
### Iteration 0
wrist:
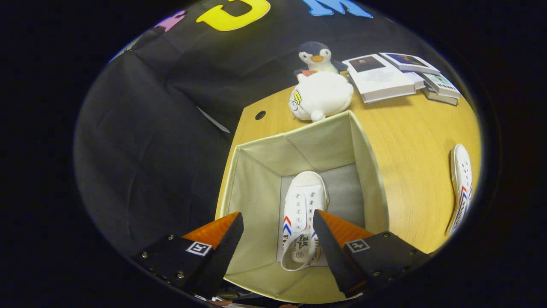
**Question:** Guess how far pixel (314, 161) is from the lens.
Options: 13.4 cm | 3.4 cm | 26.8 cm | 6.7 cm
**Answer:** 26.8 cm

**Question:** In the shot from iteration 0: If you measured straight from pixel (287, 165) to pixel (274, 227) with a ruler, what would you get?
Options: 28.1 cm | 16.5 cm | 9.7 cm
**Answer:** 16.5 cm


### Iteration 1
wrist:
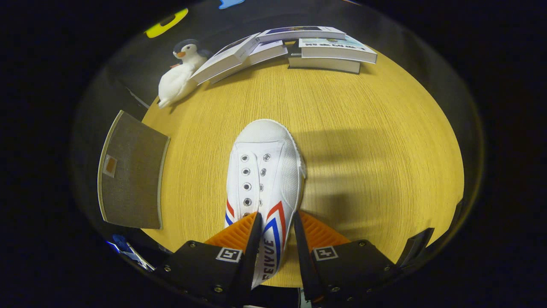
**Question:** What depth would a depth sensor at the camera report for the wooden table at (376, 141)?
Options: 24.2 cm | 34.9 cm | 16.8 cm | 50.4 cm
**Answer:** 16.8 cm

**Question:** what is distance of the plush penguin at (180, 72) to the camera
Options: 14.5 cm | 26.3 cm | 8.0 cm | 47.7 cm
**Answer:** 26.3 cm

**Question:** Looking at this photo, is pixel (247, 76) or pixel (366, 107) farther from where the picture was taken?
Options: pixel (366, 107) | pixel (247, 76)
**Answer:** pixel (247, 76)

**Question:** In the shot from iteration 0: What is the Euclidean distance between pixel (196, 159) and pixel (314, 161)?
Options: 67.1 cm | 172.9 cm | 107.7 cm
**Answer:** 67.1 cm

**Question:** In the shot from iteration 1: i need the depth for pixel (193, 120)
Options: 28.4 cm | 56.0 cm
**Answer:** 28.4 cm


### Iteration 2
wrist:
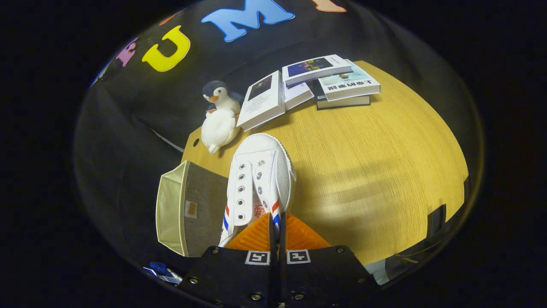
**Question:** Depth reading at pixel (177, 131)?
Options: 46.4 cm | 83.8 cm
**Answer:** 83.8 cm

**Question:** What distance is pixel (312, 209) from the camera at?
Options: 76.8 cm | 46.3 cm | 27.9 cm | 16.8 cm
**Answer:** 27.9 cm

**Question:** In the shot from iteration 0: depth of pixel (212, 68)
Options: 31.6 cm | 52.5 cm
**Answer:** 52.5 cm

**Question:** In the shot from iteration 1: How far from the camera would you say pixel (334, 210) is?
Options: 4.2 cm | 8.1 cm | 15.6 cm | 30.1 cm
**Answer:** 15.6 cm


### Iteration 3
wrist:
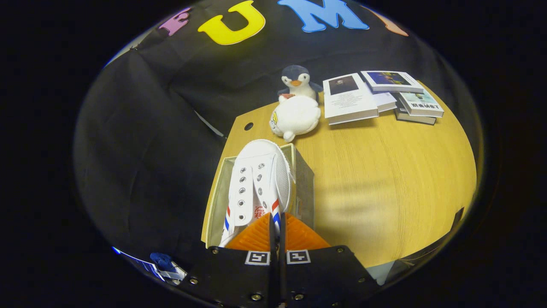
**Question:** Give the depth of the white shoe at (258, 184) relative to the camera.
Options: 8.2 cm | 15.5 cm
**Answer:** 15.5 cm

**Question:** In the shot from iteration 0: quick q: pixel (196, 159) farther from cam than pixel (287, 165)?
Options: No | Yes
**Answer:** Yes

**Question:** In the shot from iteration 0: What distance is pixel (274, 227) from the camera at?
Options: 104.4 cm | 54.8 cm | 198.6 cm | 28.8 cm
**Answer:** 28.8 cm

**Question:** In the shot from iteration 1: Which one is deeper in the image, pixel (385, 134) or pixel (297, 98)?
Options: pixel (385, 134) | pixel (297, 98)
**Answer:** pixel (297, 98)

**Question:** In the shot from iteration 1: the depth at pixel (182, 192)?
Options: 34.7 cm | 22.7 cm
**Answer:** 22.7 cm

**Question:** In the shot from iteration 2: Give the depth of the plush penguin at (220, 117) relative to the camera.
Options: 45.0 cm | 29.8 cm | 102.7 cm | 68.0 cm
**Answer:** 45.0 cm

